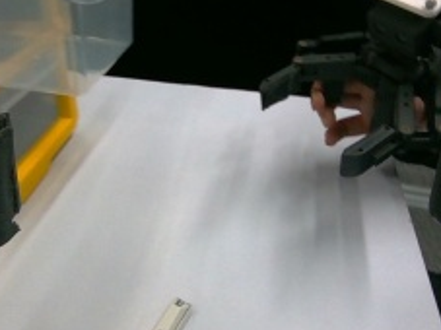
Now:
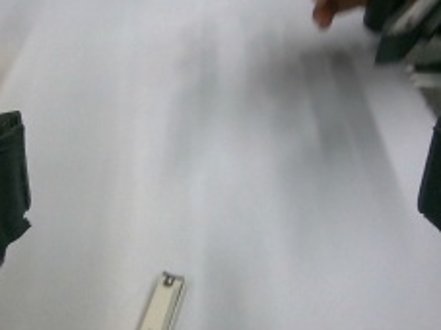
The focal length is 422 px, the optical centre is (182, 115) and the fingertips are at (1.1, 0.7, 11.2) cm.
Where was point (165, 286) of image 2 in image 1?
[176, 305]
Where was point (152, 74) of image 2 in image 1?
[199, 162]
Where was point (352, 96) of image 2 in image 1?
[349, 201]
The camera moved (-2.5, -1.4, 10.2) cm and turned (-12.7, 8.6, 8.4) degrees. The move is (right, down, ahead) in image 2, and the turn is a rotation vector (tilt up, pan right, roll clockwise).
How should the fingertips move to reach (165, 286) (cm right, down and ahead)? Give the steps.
Match in image 1: (176, 305)
Lens distortion: small
With the camera's turn undone = (176, 305) rotated by (12.7, -8.6, -8.4) degrees = (134, 206)
Shift in y = 206 - 286 = -80 px
Pixels from centre = 206 - 115 = 91 px
Depth = (focal length × move down - pixels from centre × move ahead) / shift = (422 × (-1.4) - 91 × 10.2) / (-80) = (-590.8 - 928.2) / (-80) = -1519 / (-80) = 19.0 cm
Right of the camera = (x - centre x) × depth / focal length = (165 - 182) × 19.0 / 422 = -0.8 cm
Down from the camera = (y - centre y) × depth / focal length = (286 - 115) × 19.0 / 422 = 7.7 cm
From the fingertips = (right, down, depth) - fingertips = (-0.8, 7.7, 19.0) - (1.1, 0.7, 11.2) = (-1.9, 7.0, 7.8) cm
Between the fingers? no
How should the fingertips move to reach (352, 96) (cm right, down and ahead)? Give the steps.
Match in image 1: (349, 201)
Lens distortion: small
With the camera's turn undone = (349, 201) rotated by (12.7, -8.6, -8.4) degrees = (281, 86)
Shift in x = 281 - 352 = -71 px
Pixels from centre = 281 - 182 = 99 px
Depth = (focal length × move right - pixels from centre × move ahead) / shift = (422 × (-2.5) - 99 × 10.2) / (-71) = (-1055 - 1009.8) / (-71) = -2064.8 / (-71) = 29.1 cm
Right of the camera = (x - centre x) × depth / focal length = (352 - 182) × 29.1 / 422 = 11.7 cm
Down from the camera = (y - centre y) × depth / focal length = (96 - 115) × 29.1 / 422 = -1.3 cm
From the fingertips = (right, down, depth) - fingertips = (11.7, -1.3, 29.1) - (1.1, 0.7, 11.2) = (10.6, -2.0, 17.9) cm
Between the fingers? no
